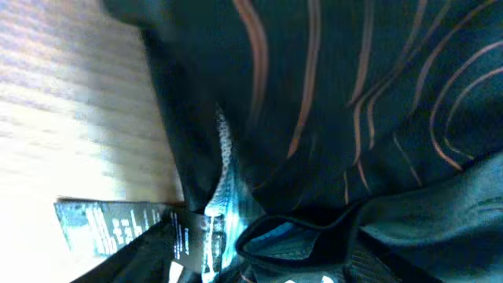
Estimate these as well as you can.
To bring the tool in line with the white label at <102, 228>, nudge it left.
